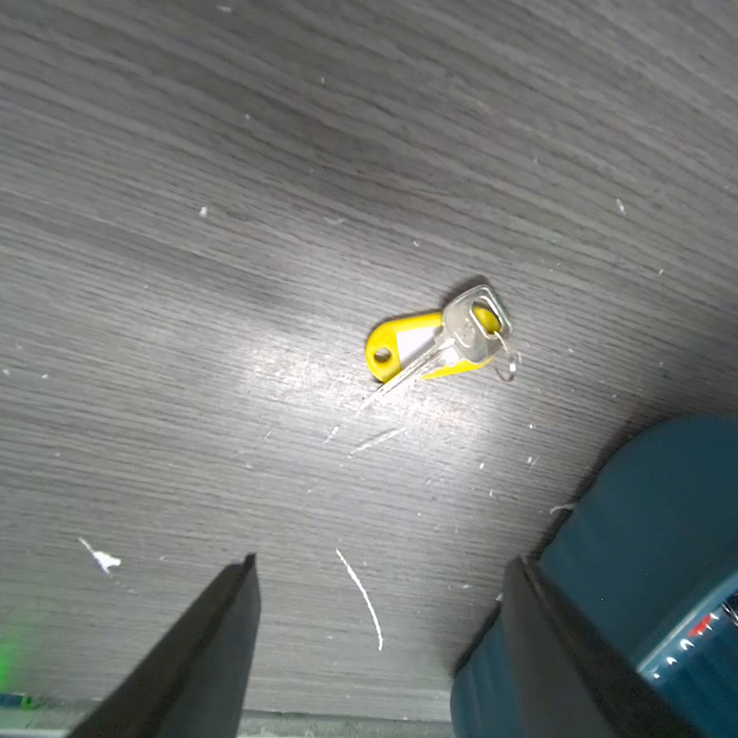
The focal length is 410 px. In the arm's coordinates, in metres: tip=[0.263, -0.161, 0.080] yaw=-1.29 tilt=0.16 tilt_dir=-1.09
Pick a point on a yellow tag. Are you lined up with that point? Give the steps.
Yellow tag: at (401, 336)
Where the gripper would land: (342, 418)
Gap right in the picture ≈ 0.022 m
Gap up in the picture ≈ 0.031 m
Picture right, in the arm's axes = (cos(yaw), sin(yaw)) = (cos(-1.29), sin(-1.29)) = (0.277, -0.961)
Picture up, in the arm's axes = (-sin(yaw), cos(yaw)) = (0.961, 0.277)
Move = gap right * picture right + gap up * picture up = 0.022 * (0.277, -0.961) + 0.031 * (0.961, 0.277) = (0.036, -0.013) m
Goal = tip + move = (0.263, -0.161) + (0.036, -0.013) = (0.299, -0.174) m
Length of the move = sqrt(0.036^2 + (-0.013)^2) = 0.038 m
Lined up (within 0.02 m)? 0.038 >= 0.02, so no
